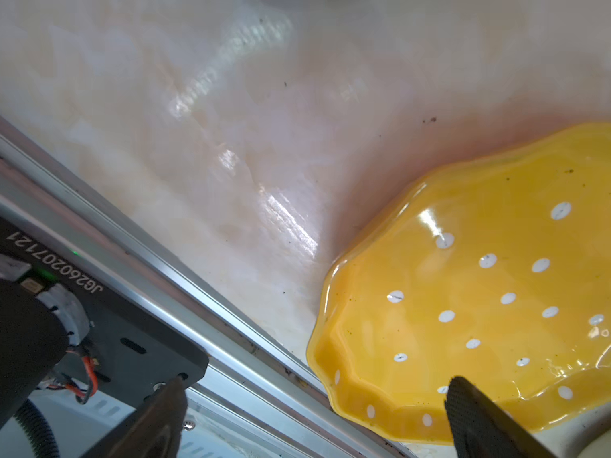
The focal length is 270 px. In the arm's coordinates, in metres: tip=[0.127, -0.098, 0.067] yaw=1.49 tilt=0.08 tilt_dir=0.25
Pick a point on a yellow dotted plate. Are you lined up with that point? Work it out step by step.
Yellow dotted plate: at (524, 277)
Where the gripper would land: (311, 274)
Offset right in the image ≈ 0.110 m
Offset up in the image ≈ 0.004 m
Image right, in the arm's axes = (cos(yaw), sin(yaw)) = (cos(1.49), sin(1.49)) = (0.081, 0.997)
Image up, in the arm's axes = (-sin(yaw), cos(yaw)) = (-0.997, 0.081)
Move = offset right · image right + offset up · image up = 0.110 · (0.081, 0.997) + 0.004 · (-0.997, 0.081) = (0.005, 0.110) m
New position = tip + move = (0.127, -0.098) + (0.005, 0.110) = (0.132, 0.012) m
Distance to move = √(0.005² + 0.110²) = 0.110 m
Lined up (within 0.02 m)? 0.110 ≥ 0.02, so no
